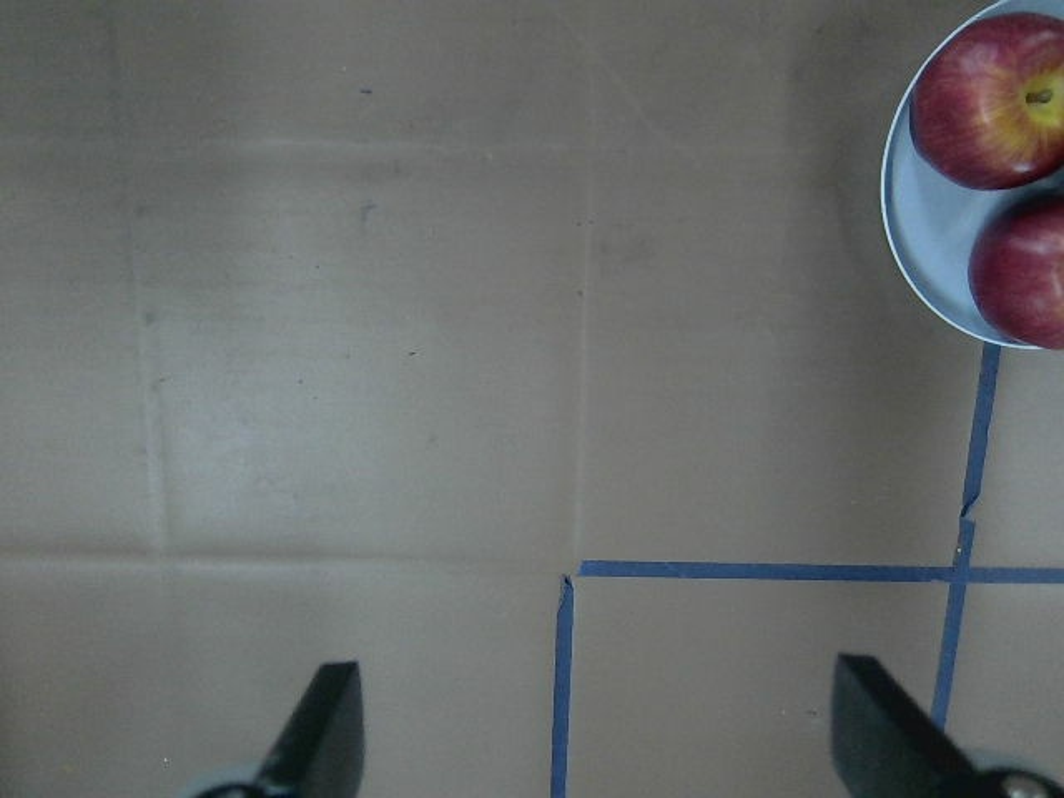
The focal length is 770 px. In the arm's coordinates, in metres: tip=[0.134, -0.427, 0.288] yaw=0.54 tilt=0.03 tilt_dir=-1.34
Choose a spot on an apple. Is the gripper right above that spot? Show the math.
Apple: at (1018, 253)
Where the gripper would land: (561, 430)
Offset right in the picture ≈ 0.225 m
Offset up in the picture ≈ 0.093 m
Picture right, in the arm's axes = (cos(yaw), sin(yaw)) = (cos(0.54), sin(0.54)) = (0.858, 0.514)
Picture up, in the arm's axes = (-sin(yaw), cos(yaw)) = (-0.514, 0.858)
Move = offset right · picture right + offset up · picture up = 0.225 · (0.858, 0.514) + 0.093 · (-0.514, 0.858) = (0.145, 0.195) m
New position = tip + move = (0.134, -0.427) + (0.145, 0.195) = (0.279, -0.232) m
Length of the move = √(0.145² + 0.195²) = 0.243 m
Lined up (within 0.02 m)? 0.243 ≥ 0.02, so no
